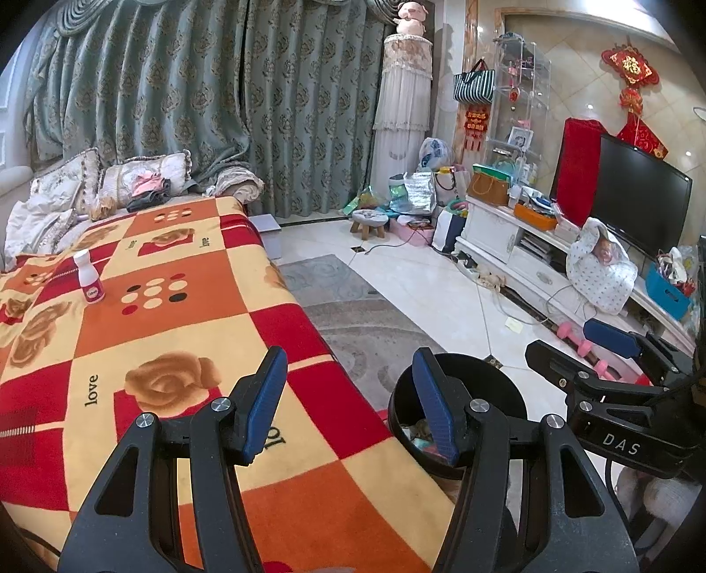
Along the viewing direction, how far away is the surface at 277,205 in meters?
Approx. 2.102 m
When you look at this picture and think about how far things are from the camera, which would you say is nearer, the surface at 555,129 or the surface at 507,387?
The surface at 507,387
The surface at 551,258 and the surface at 291,211: which of them is farther from the lens?
The surface at 291,211
distance camera the surface at 553,333
[meters]
Approx. 1.187 m
Quick one: depth of the surface at 337,320 in meters?
Approx. 1.161 m
Tell me the distance between the surface at 507,387 and the surface at 551,258. [meters]
Approx. 1.309 m
